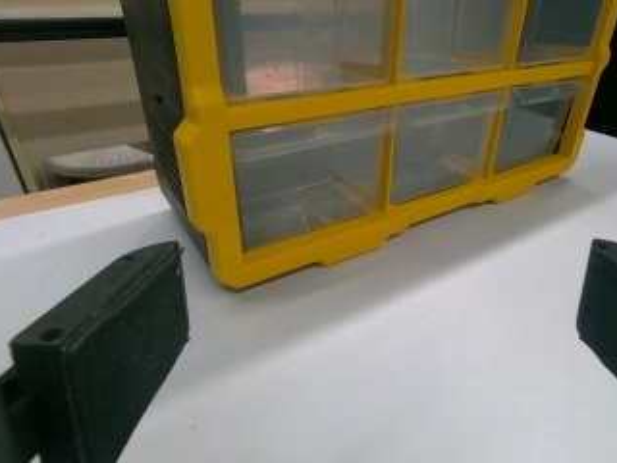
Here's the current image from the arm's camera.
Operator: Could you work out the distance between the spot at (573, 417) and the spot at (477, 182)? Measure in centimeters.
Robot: Around 22.2 cm.
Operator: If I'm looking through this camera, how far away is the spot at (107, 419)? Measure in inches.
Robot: Around 2.6 in.
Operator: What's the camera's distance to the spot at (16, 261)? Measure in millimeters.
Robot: Around 316 mm.
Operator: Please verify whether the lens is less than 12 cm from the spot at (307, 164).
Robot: No.
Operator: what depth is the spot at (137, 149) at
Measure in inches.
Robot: Around 51.5 in.
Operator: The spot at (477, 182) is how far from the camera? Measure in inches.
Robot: Around 14.5 in.
